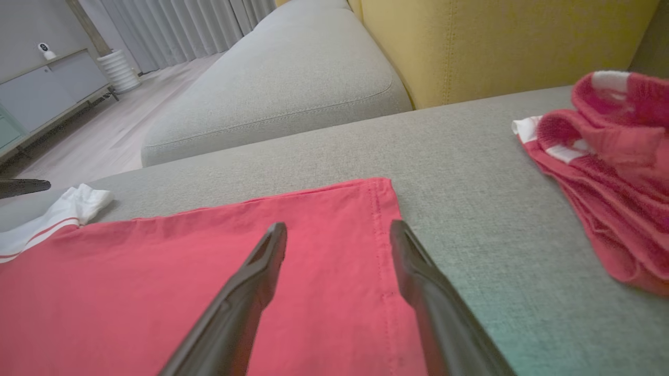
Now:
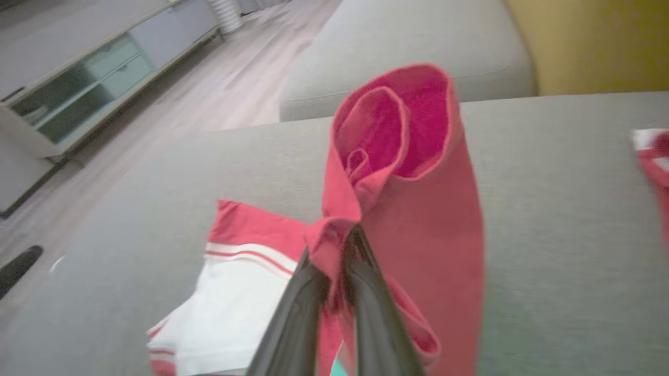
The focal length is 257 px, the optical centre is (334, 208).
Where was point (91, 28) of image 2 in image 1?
out of view
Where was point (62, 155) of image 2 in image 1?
out of view
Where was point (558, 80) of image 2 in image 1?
[431, 98]
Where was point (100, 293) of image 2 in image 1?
out of view
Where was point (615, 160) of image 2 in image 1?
[502, 159]
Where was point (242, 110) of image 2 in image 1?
[130, 168]
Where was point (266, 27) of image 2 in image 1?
[166, 84]
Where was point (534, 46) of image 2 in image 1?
[404, 71]
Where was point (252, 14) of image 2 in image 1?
[152, 73]
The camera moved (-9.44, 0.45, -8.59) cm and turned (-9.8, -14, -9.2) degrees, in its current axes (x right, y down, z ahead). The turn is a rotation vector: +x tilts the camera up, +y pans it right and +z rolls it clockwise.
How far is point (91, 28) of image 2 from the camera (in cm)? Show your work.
In image 1: out of view, so can't triangulate
Estimated depth ≈ 180.2 cm
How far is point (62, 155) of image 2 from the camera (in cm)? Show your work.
In image 1: out of view, so can't triangulate
Estimated depth ≈ 170.6 cm
